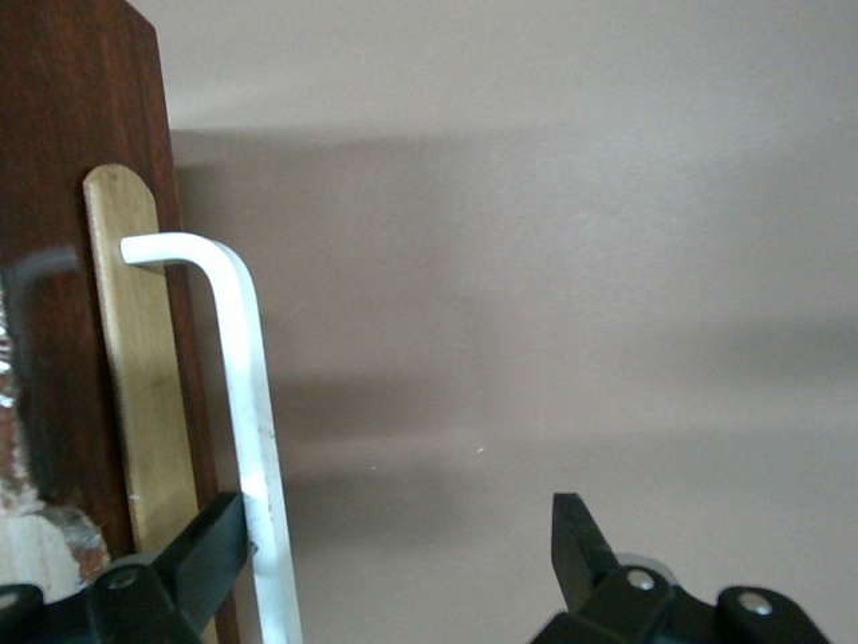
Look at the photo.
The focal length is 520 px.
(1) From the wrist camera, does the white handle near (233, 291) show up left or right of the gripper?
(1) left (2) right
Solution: (1)
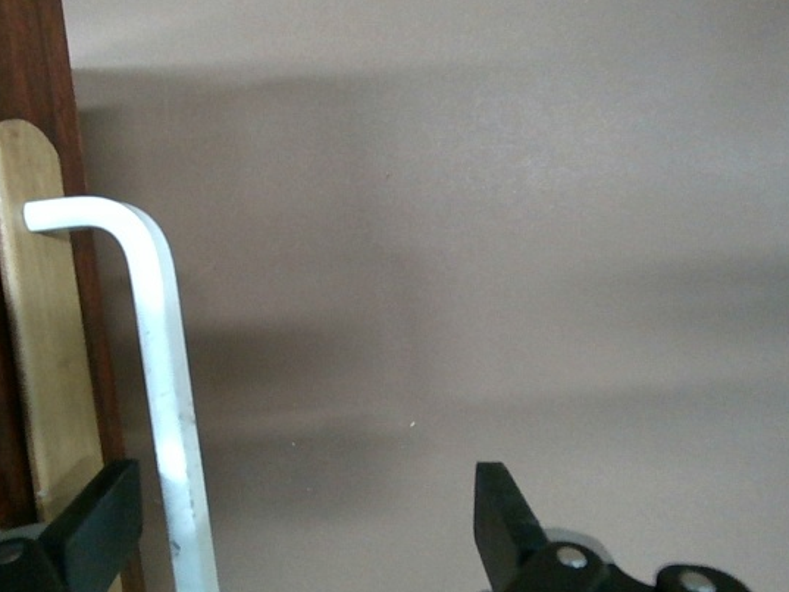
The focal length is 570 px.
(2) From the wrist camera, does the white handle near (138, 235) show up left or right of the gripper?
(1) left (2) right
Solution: (1)
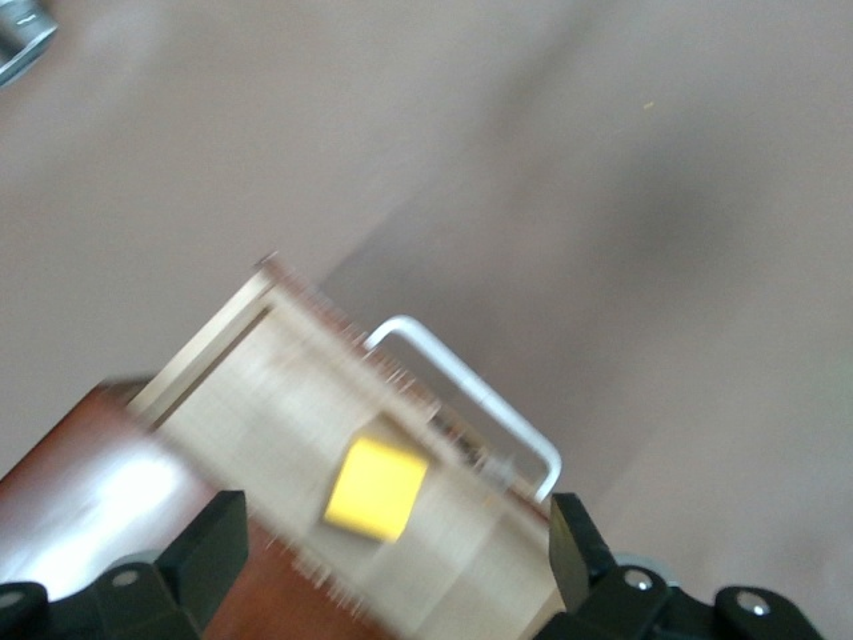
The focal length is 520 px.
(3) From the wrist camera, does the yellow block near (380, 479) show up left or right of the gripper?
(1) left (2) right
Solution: (1)
